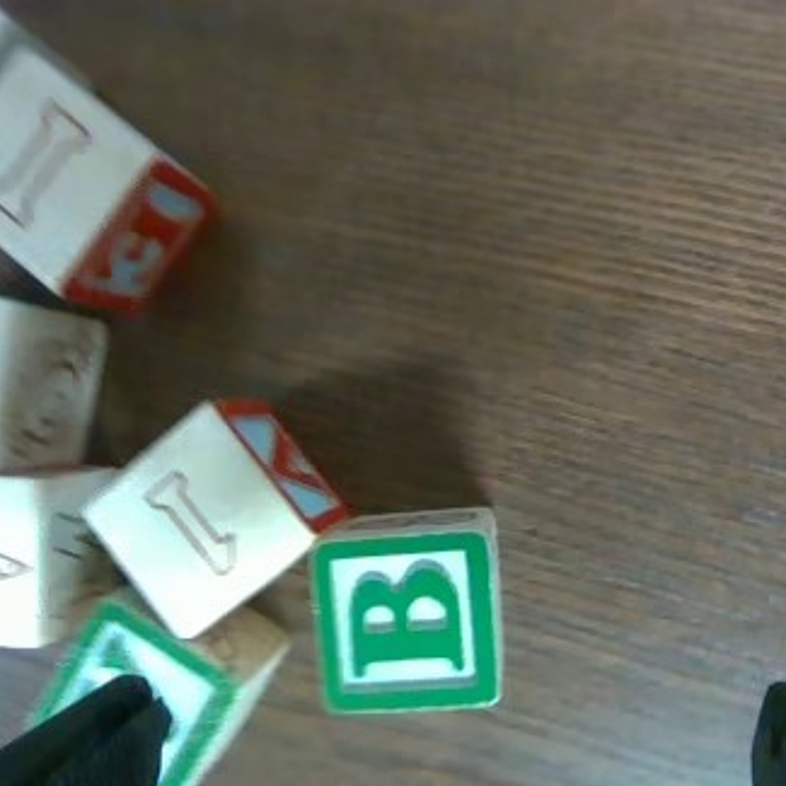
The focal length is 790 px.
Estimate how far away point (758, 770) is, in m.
0.095
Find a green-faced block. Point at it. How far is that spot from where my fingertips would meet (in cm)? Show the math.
Where the fingertips would meet: at (450, 720), depth ≈ 9.5 cm
Green-faced block: at (402, 567), depth ≈ 13.0 cm
Ahead = object depth − fingertip depth = 13.0 − 9.5 = 3.5 cm
Right of the fingertips ≈ -0.8 cm
Down from the fingertips ≈ -1.3 cm
Straight-line distance = √(ahead² + right² + down²) = √(3.5² + (-0.8)² + (-1.3)²) = 3.8 cm
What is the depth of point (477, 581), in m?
0.129
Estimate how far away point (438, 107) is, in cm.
16.0
